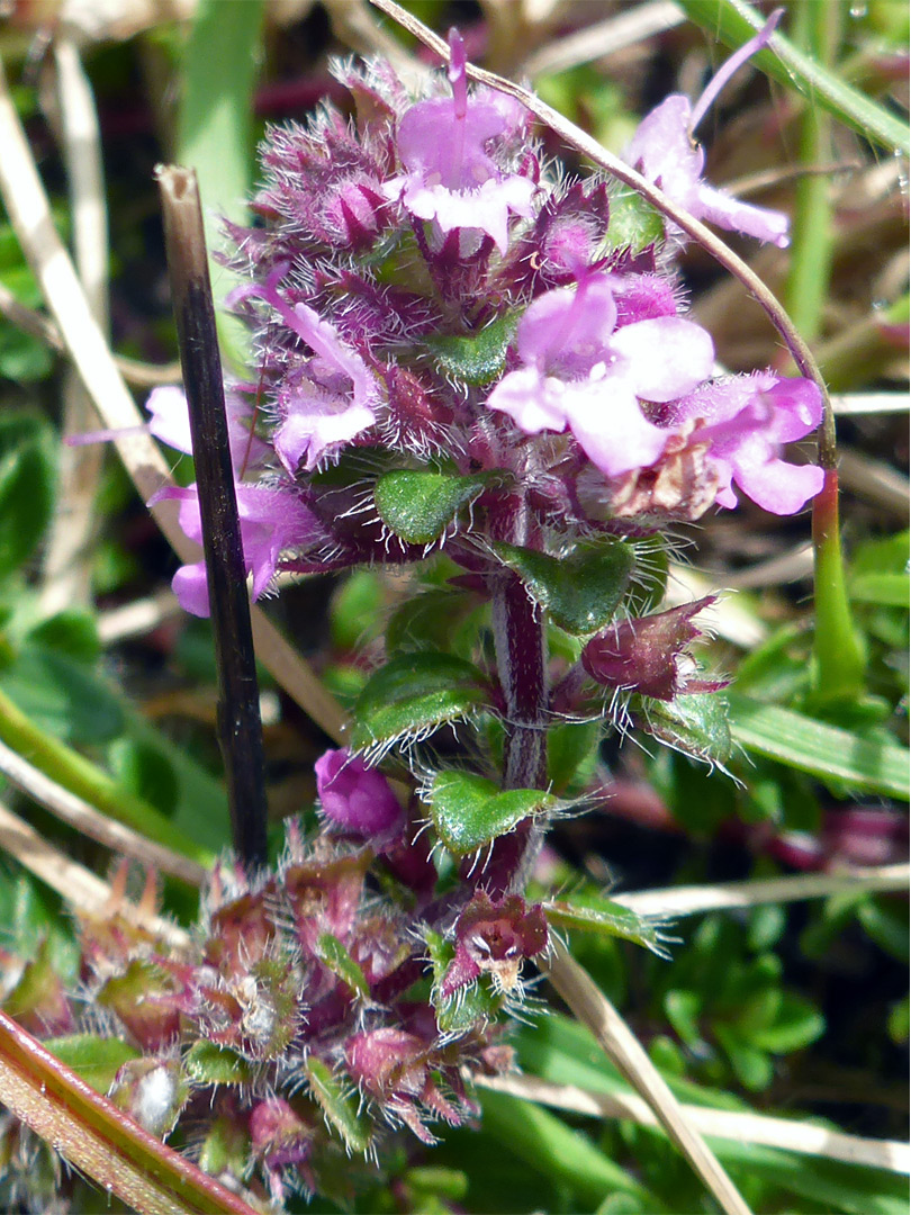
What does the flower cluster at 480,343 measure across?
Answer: 0.017 m.
